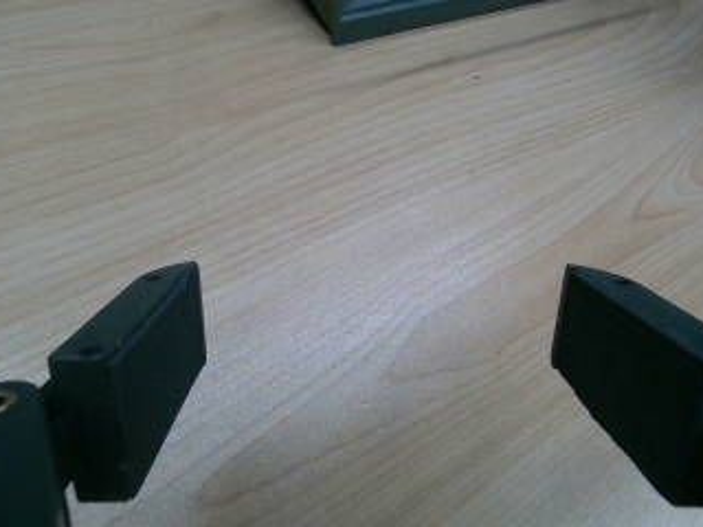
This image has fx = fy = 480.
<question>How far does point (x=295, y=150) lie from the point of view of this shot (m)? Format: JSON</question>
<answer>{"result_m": 0.196}</answer>
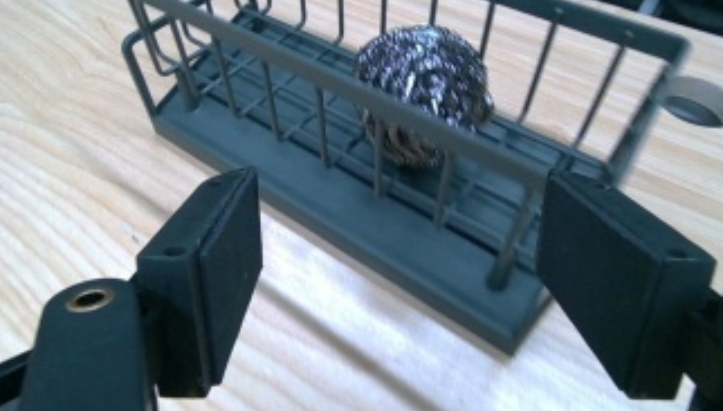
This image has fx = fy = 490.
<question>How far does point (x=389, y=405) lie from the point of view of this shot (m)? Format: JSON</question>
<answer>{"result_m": 0.195}</answer>
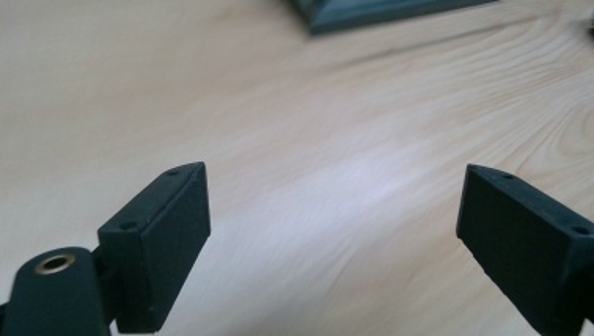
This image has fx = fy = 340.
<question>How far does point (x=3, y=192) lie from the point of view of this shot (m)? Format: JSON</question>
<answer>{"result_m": 0.134}</answer>
